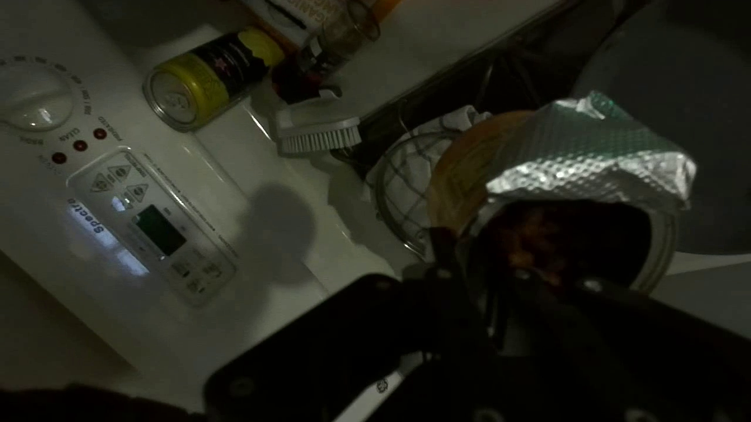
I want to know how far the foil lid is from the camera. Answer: 13.9 centimetres.
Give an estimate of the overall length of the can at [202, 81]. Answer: 13.5 centimetres.
